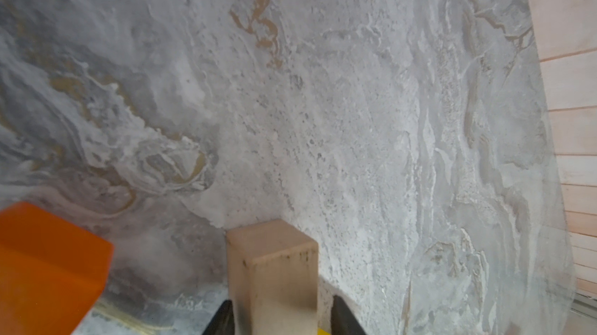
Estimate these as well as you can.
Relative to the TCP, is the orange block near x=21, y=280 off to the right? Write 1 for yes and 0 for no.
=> 0
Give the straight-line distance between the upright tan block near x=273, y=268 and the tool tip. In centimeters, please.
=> About 2.2 centimeters.
